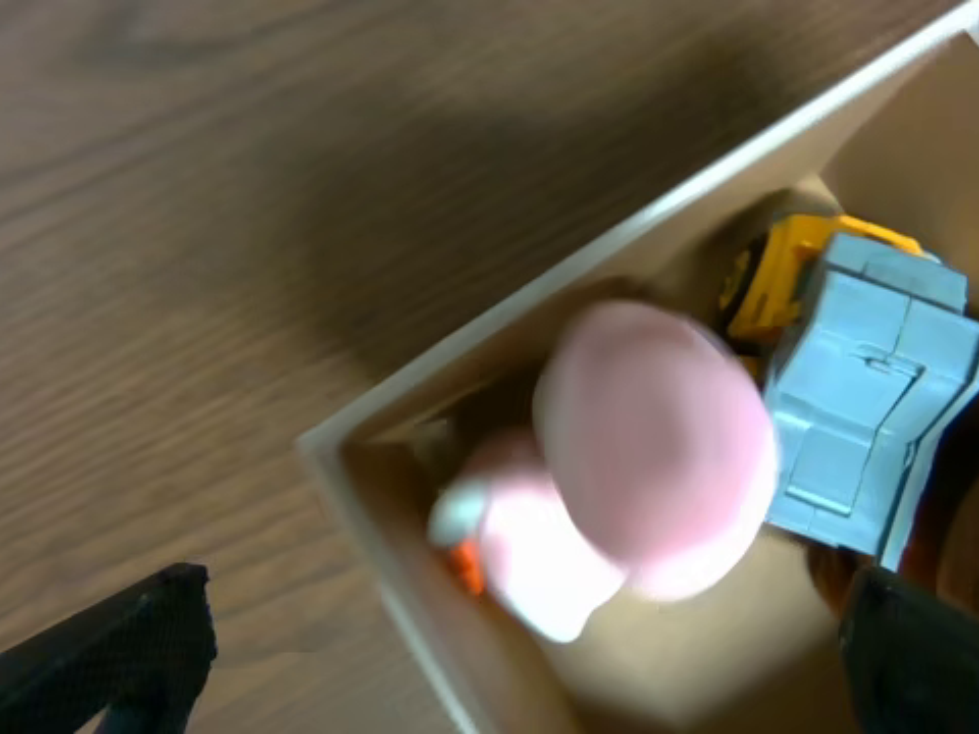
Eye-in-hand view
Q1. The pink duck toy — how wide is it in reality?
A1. I'd say 54 millimetres.

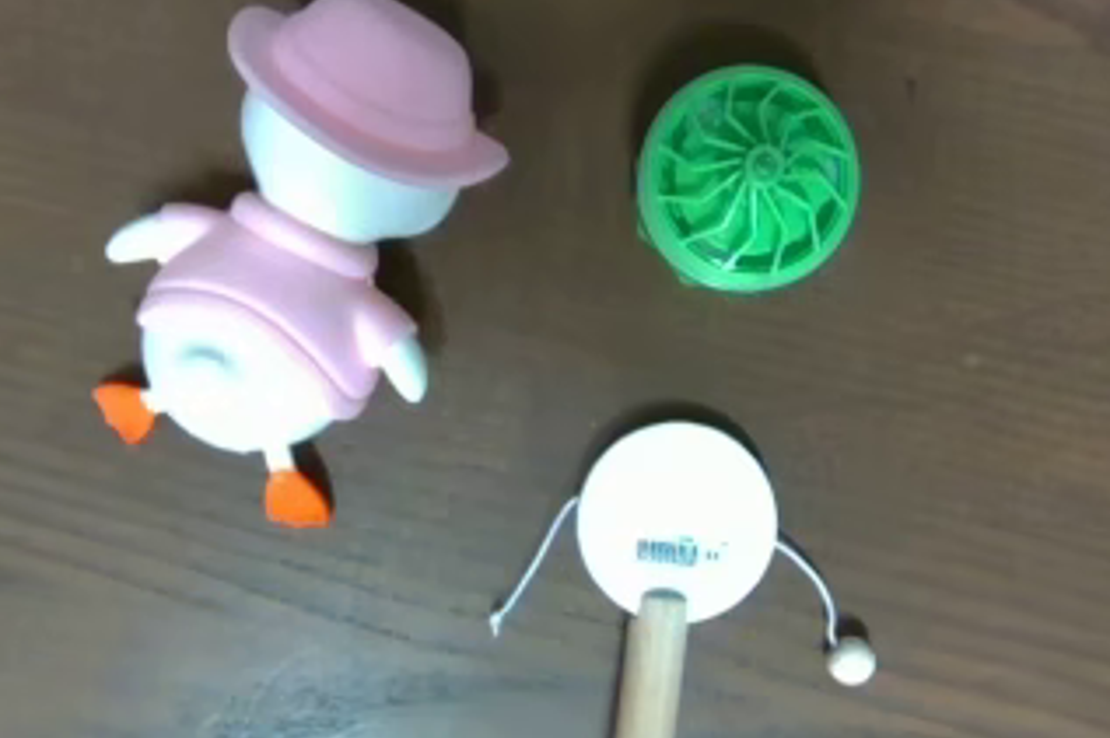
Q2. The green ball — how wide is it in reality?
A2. I'd say 50 millimetres.

